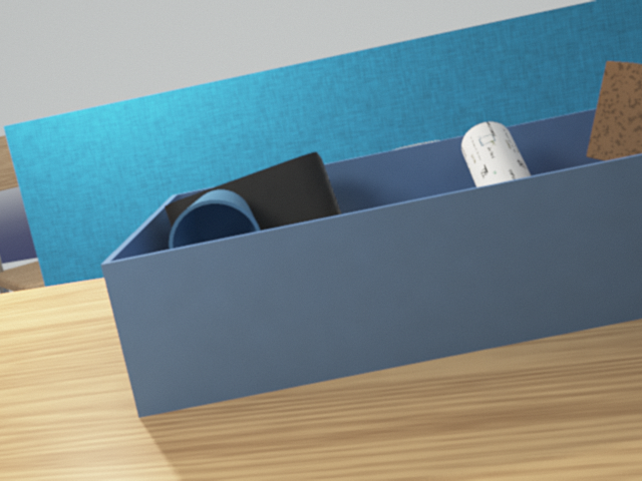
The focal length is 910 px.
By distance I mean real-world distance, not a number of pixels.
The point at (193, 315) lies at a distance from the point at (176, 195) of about 39.5 centimetres.
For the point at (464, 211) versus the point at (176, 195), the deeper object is the point at (176, 195).
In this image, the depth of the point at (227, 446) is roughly 59.0 centimetres.
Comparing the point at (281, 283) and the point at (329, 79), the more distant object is the point at (329, 79).
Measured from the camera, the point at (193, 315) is 66.6 centimetres away.
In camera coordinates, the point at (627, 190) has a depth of 66.0 centimetres.
